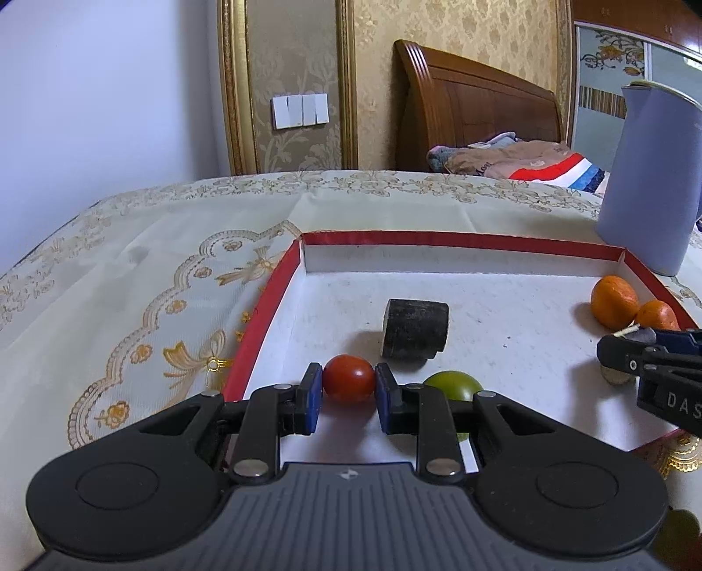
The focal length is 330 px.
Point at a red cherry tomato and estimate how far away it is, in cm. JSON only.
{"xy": [347, 377], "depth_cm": 13.9}
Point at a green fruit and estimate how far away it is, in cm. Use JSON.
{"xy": [456, 385], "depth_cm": 13.2}
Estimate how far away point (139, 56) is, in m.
0.519
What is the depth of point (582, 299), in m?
0.225
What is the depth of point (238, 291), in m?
0.251
